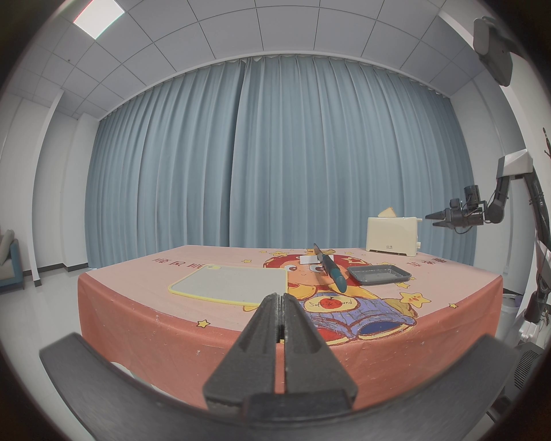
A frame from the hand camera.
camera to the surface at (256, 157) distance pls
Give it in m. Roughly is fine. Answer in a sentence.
The camera sees the surface at (256, 157) at a depth of 1.17 m.

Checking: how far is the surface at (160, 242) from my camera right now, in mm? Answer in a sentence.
Looking through the camera, the surface at (160, 242) is about 1261 mm away.

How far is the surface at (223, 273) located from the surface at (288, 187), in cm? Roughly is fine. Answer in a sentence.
The distance from the surface at (223, 273) to the surface at (288, 187) is 92 cm.

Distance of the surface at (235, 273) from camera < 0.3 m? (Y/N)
N.

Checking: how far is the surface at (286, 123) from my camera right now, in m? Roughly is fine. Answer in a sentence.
The distance from the camera to the surface at (286, 123) is 1.17 m.

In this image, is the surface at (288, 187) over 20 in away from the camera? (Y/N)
Y.

